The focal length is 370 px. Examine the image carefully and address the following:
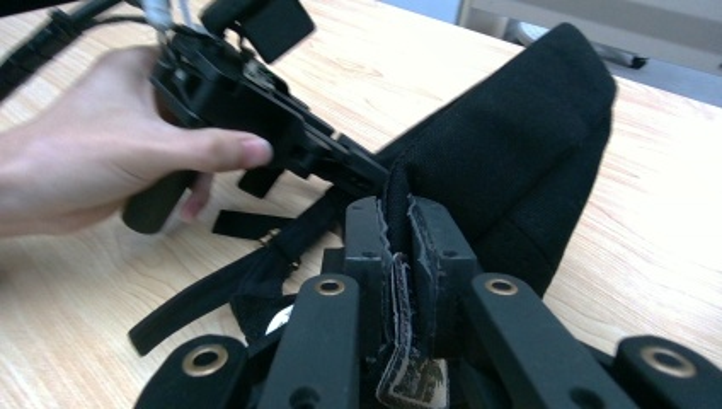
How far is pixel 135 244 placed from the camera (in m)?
0.22

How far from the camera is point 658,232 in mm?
255

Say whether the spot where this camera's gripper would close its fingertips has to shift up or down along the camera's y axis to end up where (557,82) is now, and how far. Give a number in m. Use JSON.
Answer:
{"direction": "up", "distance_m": 0.050}

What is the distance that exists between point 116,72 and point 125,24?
36.1 cm

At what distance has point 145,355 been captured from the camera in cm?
17.5

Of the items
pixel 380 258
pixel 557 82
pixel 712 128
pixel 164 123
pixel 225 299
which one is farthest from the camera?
pixel 712 128

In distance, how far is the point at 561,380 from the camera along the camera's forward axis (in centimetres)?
4.8

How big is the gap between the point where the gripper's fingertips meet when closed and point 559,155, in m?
0.07

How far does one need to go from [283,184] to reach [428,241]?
196 millimetres

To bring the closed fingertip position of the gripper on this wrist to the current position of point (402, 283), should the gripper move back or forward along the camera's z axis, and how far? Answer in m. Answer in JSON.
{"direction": "back", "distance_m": 0.025}

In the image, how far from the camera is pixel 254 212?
24.7 centimetres

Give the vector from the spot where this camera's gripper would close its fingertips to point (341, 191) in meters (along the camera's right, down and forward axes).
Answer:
(-0.020, -0.014, 0.116)

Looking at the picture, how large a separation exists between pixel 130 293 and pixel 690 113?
0.51 metres

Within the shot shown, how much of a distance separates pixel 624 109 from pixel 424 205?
1.227ft

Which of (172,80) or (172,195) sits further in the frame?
(172,195)

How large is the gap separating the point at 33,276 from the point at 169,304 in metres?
0.09

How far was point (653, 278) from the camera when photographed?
0.747 ft

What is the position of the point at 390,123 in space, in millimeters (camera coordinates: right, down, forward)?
(27, -71, 329)

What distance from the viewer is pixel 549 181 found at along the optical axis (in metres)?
0.13

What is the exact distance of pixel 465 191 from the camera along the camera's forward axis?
126mm

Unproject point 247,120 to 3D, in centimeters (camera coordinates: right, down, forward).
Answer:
(-5.1, -3.8, 16.7)

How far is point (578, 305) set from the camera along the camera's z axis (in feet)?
0.69

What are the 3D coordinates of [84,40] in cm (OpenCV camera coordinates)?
(-30.9, -18.4, 41.1)

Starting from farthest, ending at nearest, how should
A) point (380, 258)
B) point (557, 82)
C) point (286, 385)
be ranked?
point (557, 82)
point (380, 258)
point (286, 385)

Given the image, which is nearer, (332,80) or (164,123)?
(164,123)

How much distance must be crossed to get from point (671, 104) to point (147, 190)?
486mm

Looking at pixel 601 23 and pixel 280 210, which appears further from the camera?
pixel 601 23
